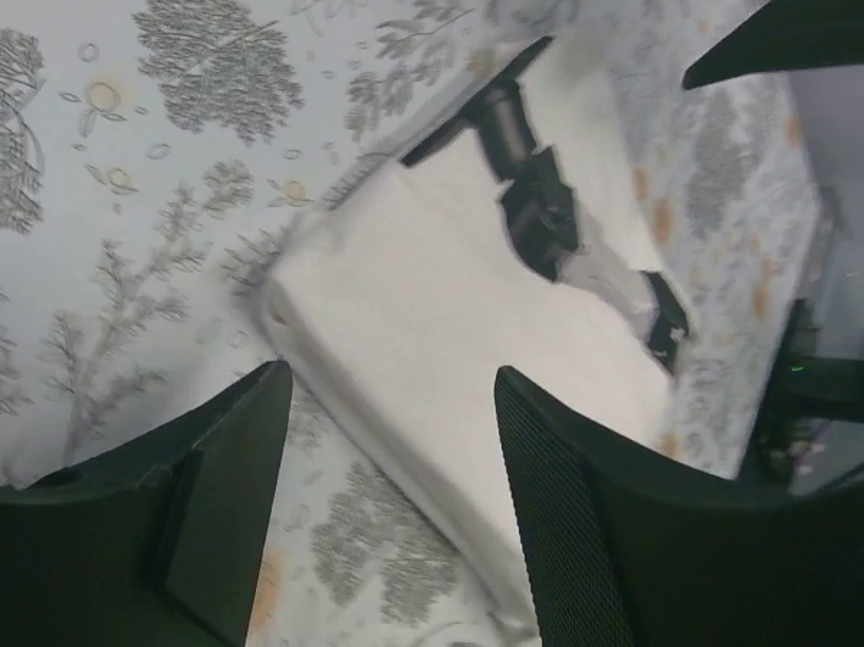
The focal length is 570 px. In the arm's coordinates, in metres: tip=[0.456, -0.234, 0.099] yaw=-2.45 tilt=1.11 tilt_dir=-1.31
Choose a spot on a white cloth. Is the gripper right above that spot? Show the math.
White cloth: at (398, 298)
Going straight down, the gripper lands at: (254, 367)
Error right in the picture ≈ 0.050 m
Error up in the picture ≈ 0.027 m
Picture right, in the arm's axes = (cos(yaw), sin(yaw)) = (cos(-2.45), sin(-2.45)) = (-0.770, -0.638)
Picture up, in the arm's axes = (-sin(yaw), cos(yaw)) = (0.638, -0.770)
Move = error right · picture right + error up · picture up = 0.050 · (-0.770, -0.638) + 0.027 · (0.638, -0.770) = (-0.021, -0.053) m
New position = tip + move = (0.456, -0.234) + (-0.021, -0.053) = (0.435, -0.287) m
Length of the move = √((-0.021)² + (-0.053)²) = 0.057 m
Lined up (within 0.02 m)? 0.057 ≥ 0.02, so no
